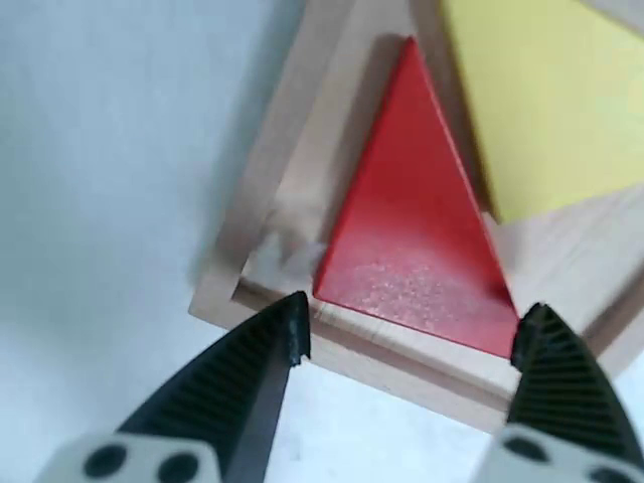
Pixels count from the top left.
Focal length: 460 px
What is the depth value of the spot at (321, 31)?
Around 11.2 cm

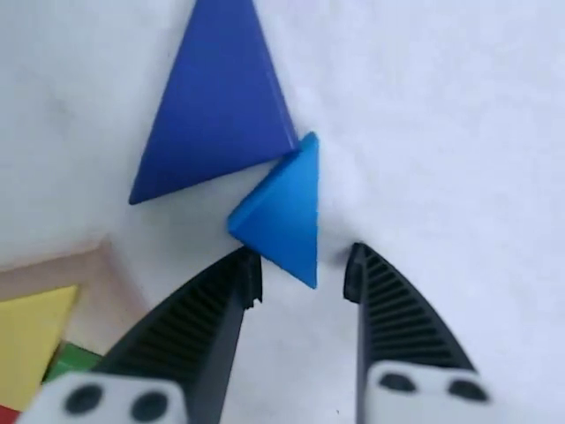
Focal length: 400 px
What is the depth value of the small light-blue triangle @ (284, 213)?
Around 11.4 cm

